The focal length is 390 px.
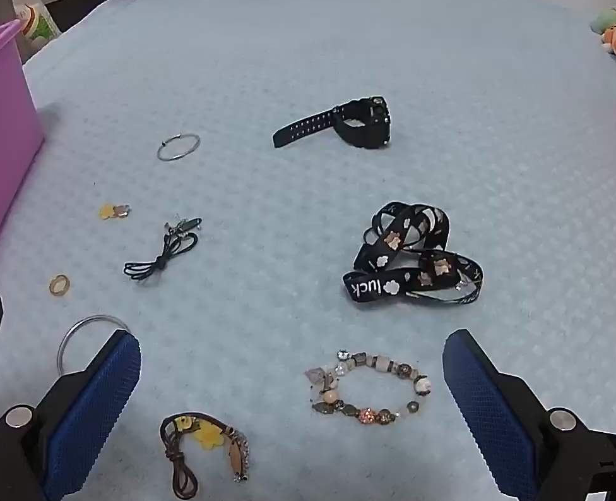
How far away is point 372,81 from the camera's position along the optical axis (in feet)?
1.69

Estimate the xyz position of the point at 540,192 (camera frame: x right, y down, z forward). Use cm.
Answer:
(26.4, -6.3, 38.0)

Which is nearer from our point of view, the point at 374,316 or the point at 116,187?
the point at 374,316

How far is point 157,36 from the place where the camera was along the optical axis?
66.0 centimetres

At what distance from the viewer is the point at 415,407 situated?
24.9cm

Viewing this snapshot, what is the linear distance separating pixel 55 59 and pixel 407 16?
77.5 centimetres

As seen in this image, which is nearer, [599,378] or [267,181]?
[599,378]

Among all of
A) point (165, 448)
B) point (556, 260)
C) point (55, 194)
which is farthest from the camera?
point (55, 194)

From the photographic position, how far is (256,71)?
1.756ft

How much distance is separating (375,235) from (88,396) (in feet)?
0.95

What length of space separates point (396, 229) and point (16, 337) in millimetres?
344

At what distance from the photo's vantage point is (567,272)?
0.32 meters

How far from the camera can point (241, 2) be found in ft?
2.51

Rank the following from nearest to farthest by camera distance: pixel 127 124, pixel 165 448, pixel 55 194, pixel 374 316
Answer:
pixel 165 448 < pixel 374 316 < pixel 55 194 < pixel 127 124

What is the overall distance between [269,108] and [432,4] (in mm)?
616

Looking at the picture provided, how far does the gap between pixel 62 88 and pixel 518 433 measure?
2.488ft

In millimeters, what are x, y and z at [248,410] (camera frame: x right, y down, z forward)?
(-40, 110, 250)

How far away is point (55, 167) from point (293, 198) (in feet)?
1.04

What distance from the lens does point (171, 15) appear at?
742 millimetres

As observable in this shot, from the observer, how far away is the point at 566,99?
0.52 m

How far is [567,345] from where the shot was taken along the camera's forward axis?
0.887 feet

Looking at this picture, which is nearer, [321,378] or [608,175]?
[321,378]

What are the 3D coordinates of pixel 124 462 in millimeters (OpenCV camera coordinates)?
(-126, 150, 221)
